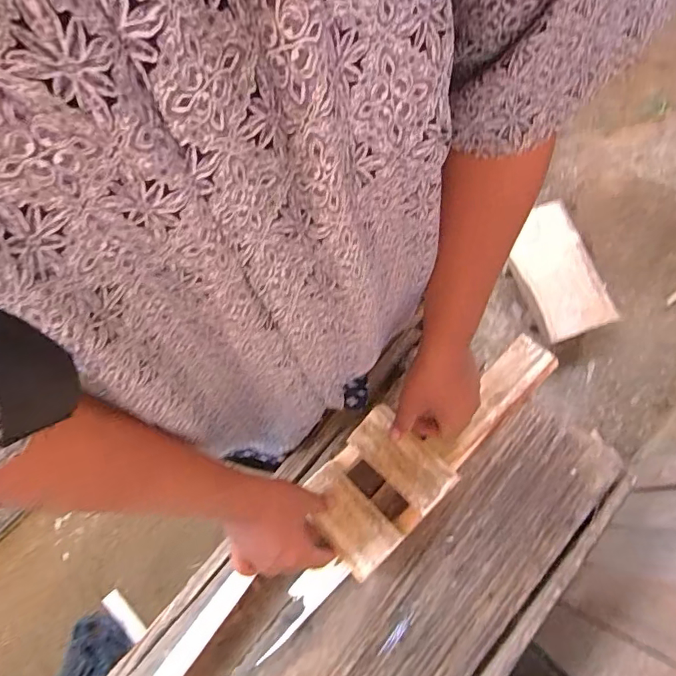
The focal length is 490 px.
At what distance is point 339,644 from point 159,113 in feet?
1.82

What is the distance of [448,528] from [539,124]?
0.45 meters

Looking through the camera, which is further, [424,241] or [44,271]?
[424,241]

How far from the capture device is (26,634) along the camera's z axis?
112.7cm

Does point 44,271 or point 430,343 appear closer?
point 44,271

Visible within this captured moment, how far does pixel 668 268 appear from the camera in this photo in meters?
1.23

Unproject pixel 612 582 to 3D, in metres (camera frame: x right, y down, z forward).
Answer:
(0.455, 0.404, 0.775)

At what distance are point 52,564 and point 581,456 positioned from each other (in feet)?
3.95

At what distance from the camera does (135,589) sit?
1.14m

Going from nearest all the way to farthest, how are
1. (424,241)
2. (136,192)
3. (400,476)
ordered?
(136,192)
(424,241)
(400,476)

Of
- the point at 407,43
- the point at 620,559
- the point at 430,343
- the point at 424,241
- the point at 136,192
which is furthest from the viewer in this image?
the point at 620,559

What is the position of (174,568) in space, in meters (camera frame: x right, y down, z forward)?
(-0.399, 0.566, 1.186)

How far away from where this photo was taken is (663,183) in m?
1.23

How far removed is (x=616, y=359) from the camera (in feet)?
4.23

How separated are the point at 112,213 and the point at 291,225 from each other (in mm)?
82

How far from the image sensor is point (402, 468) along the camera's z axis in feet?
1.78

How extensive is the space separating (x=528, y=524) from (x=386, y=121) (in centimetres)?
49.9

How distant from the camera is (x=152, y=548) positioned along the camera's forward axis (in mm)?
1196

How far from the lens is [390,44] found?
0.20m

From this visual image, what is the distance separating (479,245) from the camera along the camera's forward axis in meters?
0.39

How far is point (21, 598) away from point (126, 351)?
1265mm

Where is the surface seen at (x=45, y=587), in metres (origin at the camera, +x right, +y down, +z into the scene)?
(-0.691, 0.591, 1.153)

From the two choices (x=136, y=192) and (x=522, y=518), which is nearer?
(x=136, y=192)
